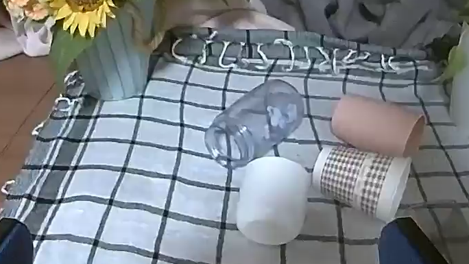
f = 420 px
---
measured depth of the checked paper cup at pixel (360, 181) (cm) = 39
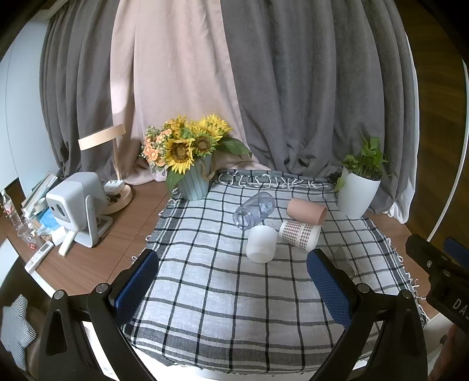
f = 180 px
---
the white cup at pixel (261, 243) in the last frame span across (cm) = 6
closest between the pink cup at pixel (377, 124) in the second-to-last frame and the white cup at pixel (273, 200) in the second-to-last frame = white cup
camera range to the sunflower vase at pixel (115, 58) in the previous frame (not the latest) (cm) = 55
